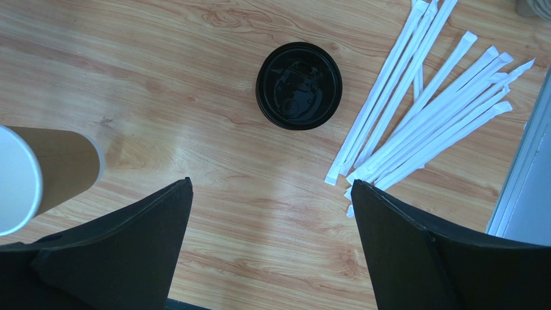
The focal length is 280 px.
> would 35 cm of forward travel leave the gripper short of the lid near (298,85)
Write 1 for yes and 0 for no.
0
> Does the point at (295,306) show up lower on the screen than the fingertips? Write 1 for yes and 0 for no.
1
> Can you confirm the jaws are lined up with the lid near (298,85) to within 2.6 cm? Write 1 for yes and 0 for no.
0
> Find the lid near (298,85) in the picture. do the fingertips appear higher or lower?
lower
